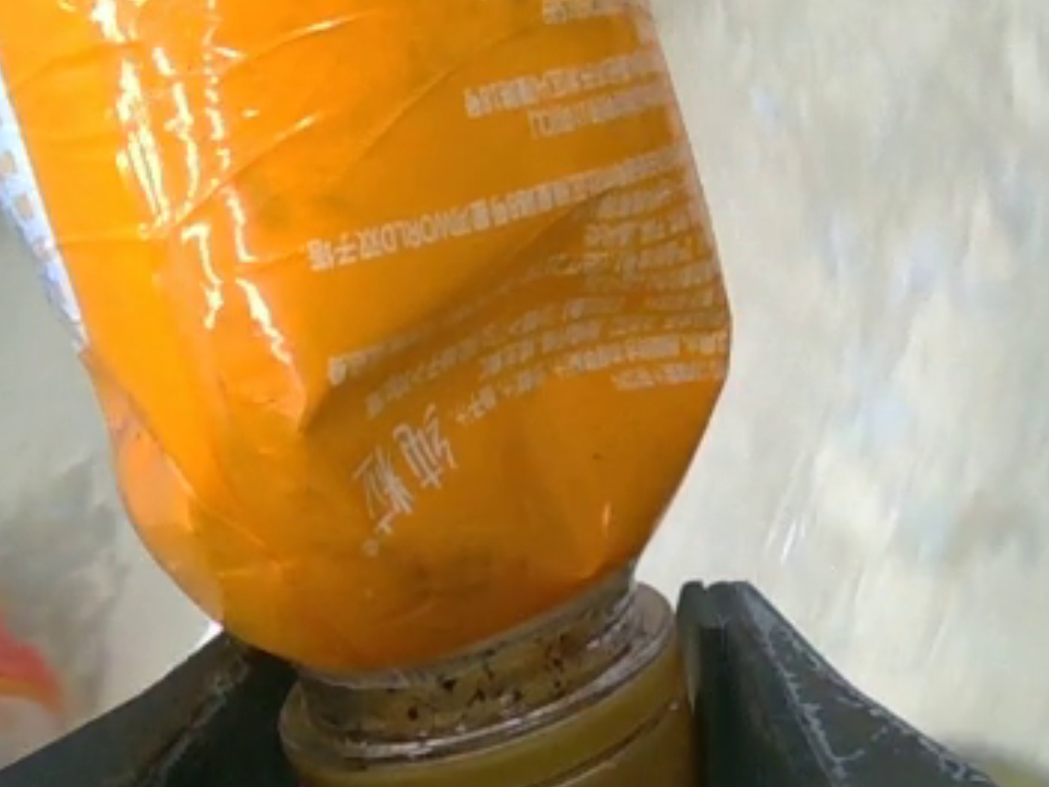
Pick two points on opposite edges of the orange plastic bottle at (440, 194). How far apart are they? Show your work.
Real span ≈ 5.4 cm
Edges: (78, 332), (675, 106)
Span in pixels = √((675 − 78)² + (332 − 106)²) = 638 px
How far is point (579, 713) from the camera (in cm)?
11.1
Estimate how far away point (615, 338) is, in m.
0.111
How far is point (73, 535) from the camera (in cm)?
54.2
